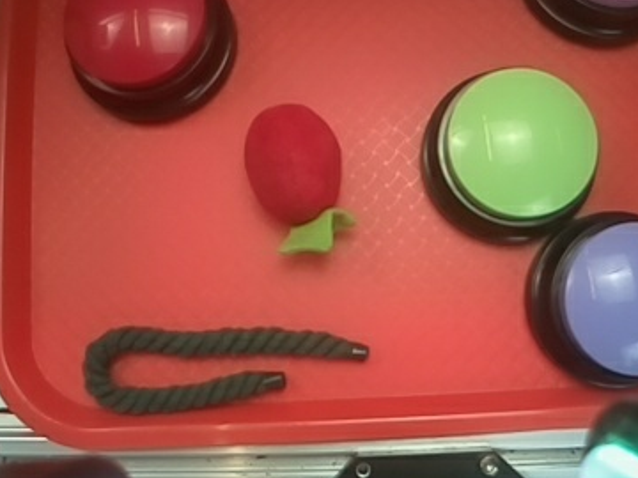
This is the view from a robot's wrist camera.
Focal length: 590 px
> Is the spot at (256, 296) less than 70 cm away from where the picture was taken? (Y/N)
Y
> Say the depth of the spot at (250, 105). Reply in plain English.
The spot at (250, 105) has a depth from the camera of 31.4 cm.
> Distance of the spot at (57, 415) from camera < 10 cm? (Y/N)
N
